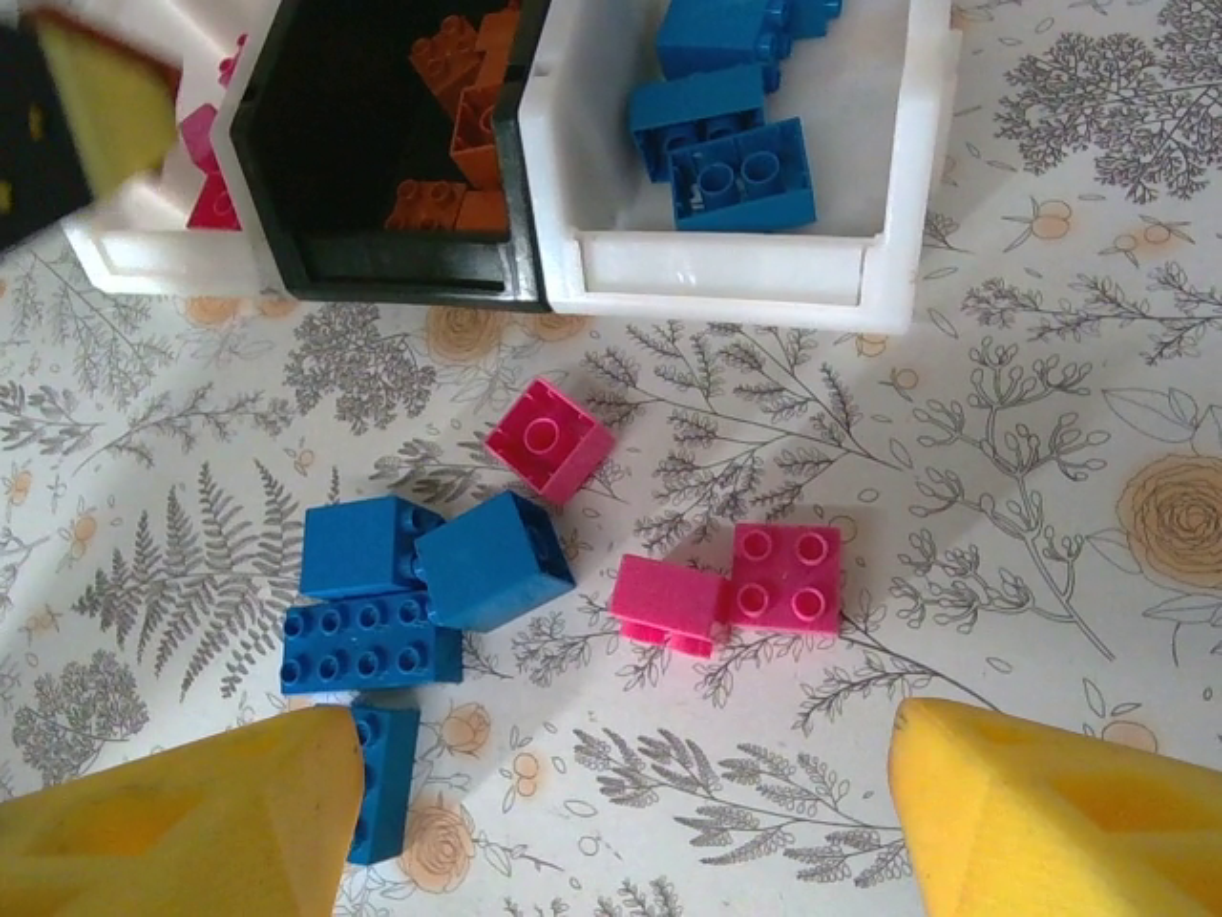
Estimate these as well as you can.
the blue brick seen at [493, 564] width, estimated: 4.8 cm
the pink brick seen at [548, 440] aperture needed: 3.6 cm
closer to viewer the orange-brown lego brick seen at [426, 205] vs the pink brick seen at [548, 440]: The pink brick
